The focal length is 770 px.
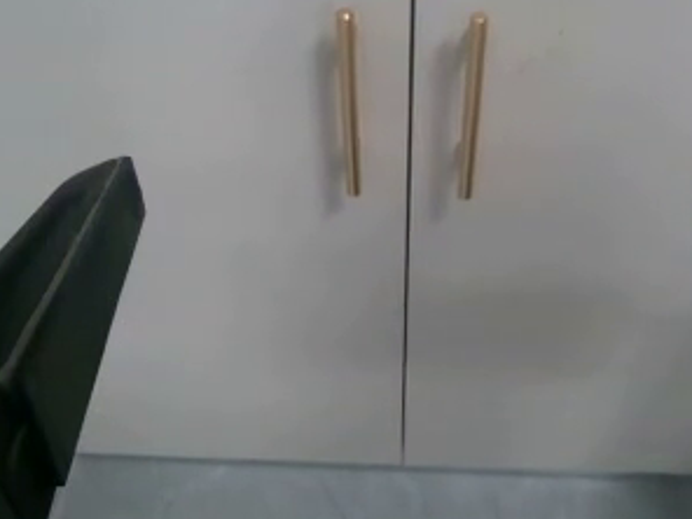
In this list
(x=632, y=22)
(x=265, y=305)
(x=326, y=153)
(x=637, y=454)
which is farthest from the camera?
(x=637, y=454)

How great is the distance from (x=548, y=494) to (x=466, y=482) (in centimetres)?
11.0

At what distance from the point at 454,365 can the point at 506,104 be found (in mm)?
332

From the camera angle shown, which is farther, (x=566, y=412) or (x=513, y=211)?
(x=566, y=412)

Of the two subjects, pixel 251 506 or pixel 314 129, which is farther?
pixel 251 506

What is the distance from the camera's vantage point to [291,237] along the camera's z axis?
642 millimetres

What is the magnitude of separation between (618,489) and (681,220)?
562mm

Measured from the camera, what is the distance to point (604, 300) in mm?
678

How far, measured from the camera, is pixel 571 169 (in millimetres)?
563

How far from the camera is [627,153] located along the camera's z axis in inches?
21.57

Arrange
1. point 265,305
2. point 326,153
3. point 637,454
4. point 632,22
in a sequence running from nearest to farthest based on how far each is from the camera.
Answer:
point 632,22
point 326,153
point 265,305
point 637,454

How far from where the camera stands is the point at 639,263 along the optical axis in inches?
25.16

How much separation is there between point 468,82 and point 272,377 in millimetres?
435

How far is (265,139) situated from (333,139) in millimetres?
50

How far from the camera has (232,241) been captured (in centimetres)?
65.3

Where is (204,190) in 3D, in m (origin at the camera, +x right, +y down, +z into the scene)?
(-0.112, -0.056, 0.608)

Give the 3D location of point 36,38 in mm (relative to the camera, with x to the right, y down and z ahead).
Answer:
(-208, -148, 506)

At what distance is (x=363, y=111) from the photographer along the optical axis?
53.4cm

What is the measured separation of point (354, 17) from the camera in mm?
451

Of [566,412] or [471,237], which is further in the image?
[566,412]

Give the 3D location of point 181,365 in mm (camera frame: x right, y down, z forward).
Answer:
(-171, 109, 804)

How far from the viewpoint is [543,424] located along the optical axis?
85.2cm

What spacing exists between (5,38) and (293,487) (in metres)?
0.74
